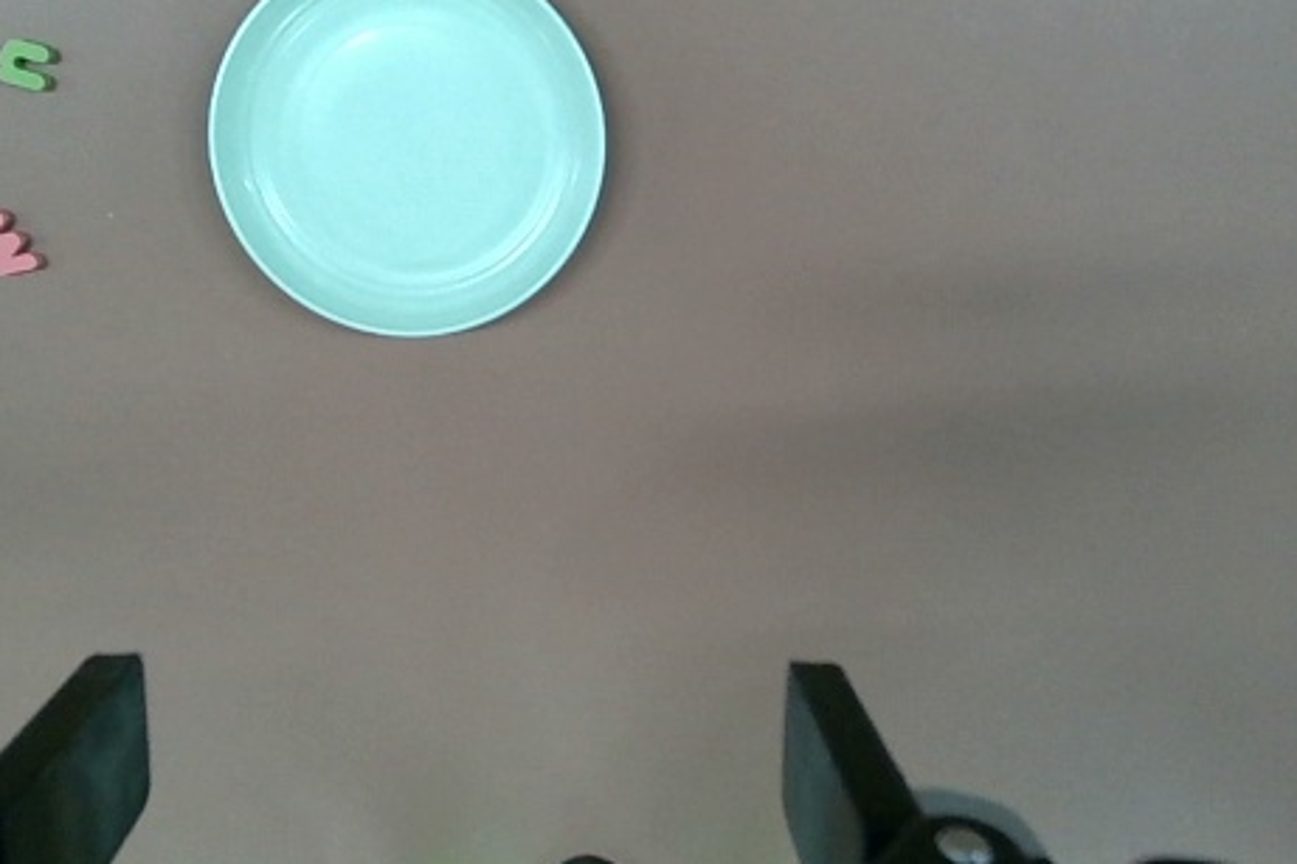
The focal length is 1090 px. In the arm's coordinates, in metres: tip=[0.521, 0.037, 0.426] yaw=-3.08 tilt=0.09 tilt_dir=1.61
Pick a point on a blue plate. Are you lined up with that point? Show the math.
Blue plate: at (406, 111)
Spot straight below the gripper: (519, 243)
Gap right in the picture ≈ -0.058 m
Gap up in the picture ≈ 0.070 m
Picture right, in the arm's axes = (cos(yaw), sin(yaw)) = (cos(-3.08), sin(-3.08)) = (-0.998, -0.062)
Picture up, in the arm's axes = (-sin(yaw), cos(yaw)) = (0.062, -0.998)
Move = gap right × picture right + gap up × picture up = -0.058 × (-0.998, -0.062) + 0.070 × (0.062, -0.998) = (0.062, -0.066) m
Target = tip + move = (0.521, 0.037) + (0.062, -0.066) = (0.583, -0.029) m
Distance to move = √(0.062² + (-0.066)²) = 0.091 m
Lined up (within 0.02 m)? 0.091 ≥ 0.02, so no
